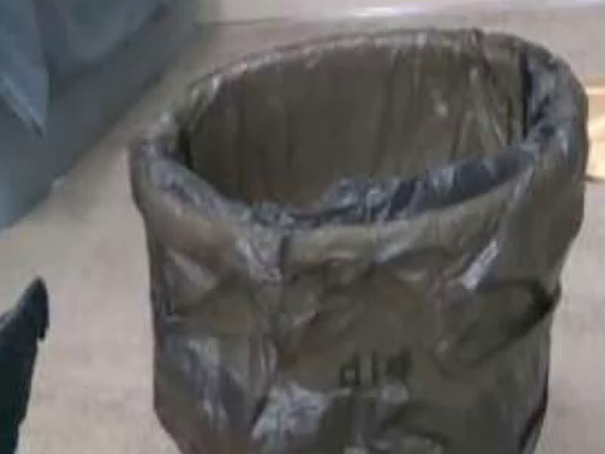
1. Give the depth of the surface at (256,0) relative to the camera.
173.1 cm
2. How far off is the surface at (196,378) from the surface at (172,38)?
126.0 cm
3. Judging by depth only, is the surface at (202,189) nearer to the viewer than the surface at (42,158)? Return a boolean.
true
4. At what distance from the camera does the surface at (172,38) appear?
159.5 cm
